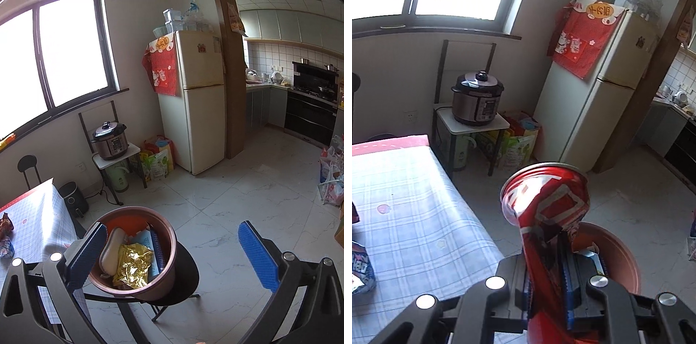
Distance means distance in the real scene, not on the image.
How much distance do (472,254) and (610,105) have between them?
1.469 meters

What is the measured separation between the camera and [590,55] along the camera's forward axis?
1.261 metres

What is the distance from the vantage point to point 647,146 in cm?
298.1

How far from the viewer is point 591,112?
4.694 ft

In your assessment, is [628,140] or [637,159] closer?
[628,140]

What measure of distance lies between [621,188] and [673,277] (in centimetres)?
97.2

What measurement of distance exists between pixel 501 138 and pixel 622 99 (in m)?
0.951

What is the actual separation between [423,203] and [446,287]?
7.13 inches

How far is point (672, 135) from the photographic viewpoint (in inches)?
102.23

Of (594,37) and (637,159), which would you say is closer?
(594,37)

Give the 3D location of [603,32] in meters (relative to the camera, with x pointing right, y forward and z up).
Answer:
(0.471, 1.149, 0.889)

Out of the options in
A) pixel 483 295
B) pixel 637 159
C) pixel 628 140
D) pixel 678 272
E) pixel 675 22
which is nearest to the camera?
pixel 483 295

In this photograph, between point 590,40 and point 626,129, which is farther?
point 626,129

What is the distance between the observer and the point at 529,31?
1.411 meters

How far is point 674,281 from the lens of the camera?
4.195 ft

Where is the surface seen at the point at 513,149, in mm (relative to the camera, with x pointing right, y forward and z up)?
(-82, 1639, 161)

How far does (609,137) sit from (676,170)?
5.465 ft

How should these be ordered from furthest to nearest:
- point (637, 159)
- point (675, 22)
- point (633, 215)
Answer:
1. point (637, 159)
2. point (633, 215)
3. point (675, 22)

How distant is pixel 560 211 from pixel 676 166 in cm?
330.7

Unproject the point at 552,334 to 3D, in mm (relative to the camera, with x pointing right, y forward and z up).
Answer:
(10, 73, -66)

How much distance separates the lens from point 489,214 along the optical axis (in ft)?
4.533

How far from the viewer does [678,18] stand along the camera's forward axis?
3.615 ft

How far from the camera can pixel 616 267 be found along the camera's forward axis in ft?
1.649
